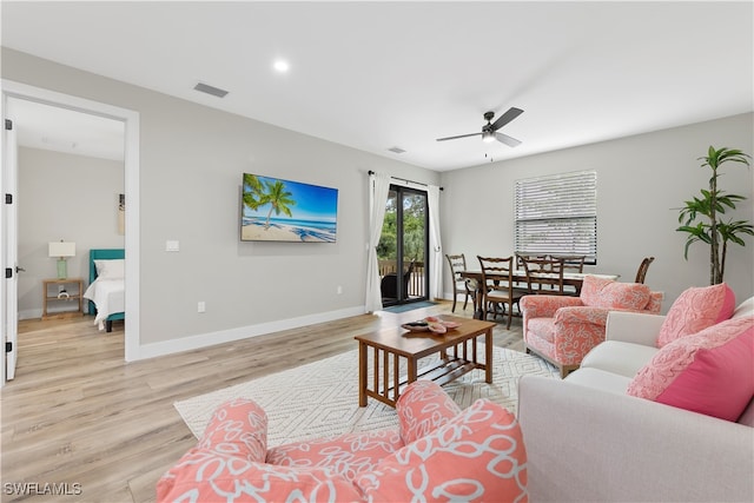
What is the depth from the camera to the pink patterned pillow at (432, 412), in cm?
103.5
